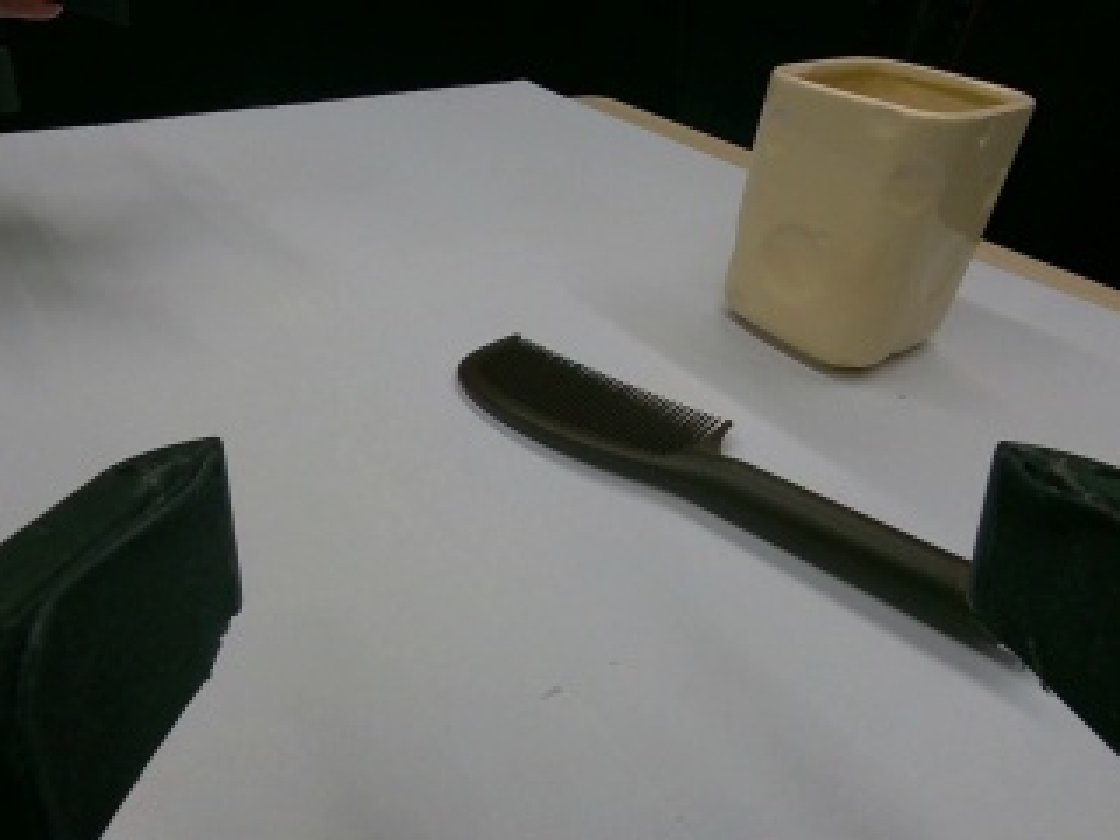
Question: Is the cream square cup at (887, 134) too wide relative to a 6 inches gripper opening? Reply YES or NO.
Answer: NO

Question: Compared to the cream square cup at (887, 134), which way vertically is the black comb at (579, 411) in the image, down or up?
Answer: down

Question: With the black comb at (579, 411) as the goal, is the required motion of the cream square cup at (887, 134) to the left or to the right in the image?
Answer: left

